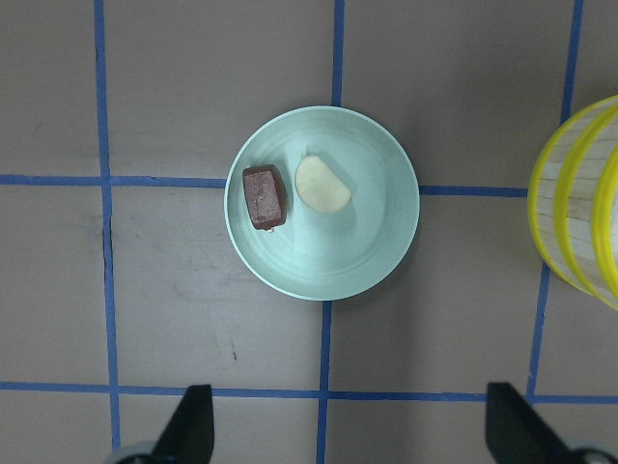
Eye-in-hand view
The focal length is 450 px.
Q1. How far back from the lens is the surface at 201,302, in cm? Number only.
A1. 50

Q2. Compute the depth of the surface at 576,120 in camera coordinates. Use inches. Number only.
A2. 17

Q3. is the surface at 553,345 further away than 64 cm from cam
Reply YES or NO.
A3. NO

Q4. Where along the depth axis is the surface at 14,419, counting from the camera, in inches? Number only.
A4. 20

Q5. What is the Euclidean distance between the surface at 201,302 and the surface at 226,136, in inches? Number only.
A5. 7

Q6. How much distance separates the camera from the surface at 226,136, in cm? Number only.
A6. 47

